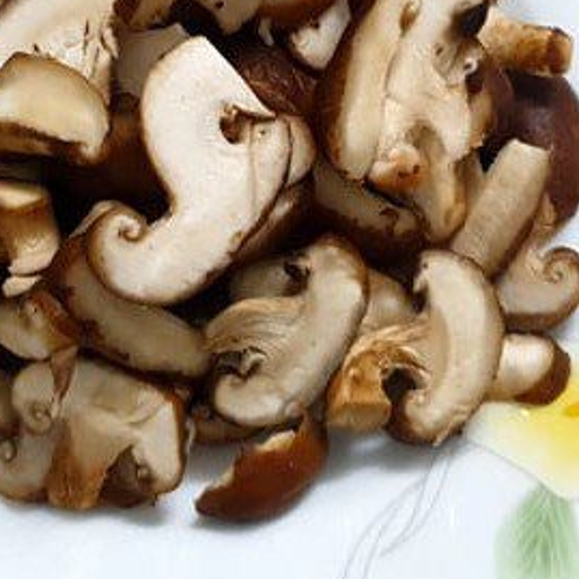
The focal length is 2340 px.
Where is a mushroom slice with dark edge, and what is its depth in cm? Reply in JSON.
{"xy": [194, 177], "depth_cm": 45.9}
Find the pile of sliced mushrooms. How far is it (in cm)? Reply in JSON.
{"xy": [166, 158], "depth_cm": 46.0}
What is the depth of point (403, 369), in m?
0.470
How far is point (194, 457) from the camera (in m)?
0.480
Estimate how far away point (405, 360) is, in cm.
47.0
